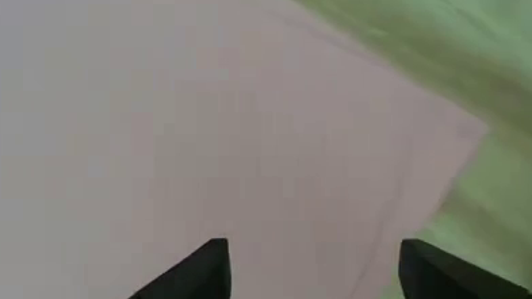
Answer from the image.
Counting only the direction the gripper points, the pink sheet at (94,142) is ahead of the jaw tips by 8.2 centimeters.
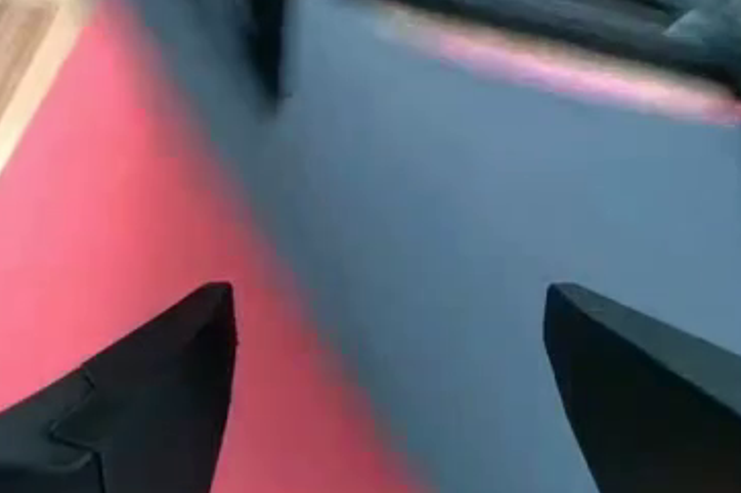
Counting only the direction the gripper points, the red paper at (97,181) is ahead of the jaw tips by 10.2 centimeters.
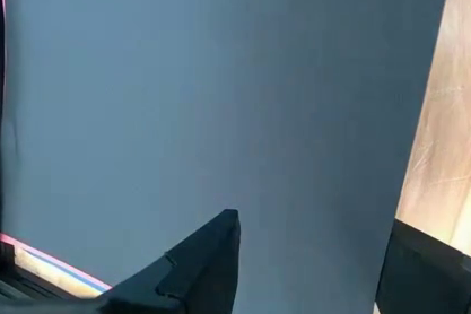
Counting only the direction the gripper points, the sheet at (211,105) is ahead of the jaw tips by 9.4 centimeters.
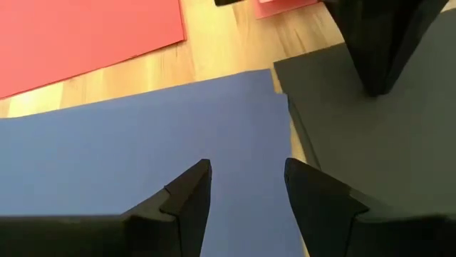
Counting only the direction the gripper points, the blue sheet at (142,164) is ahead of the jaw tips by 5.6 centimeters.
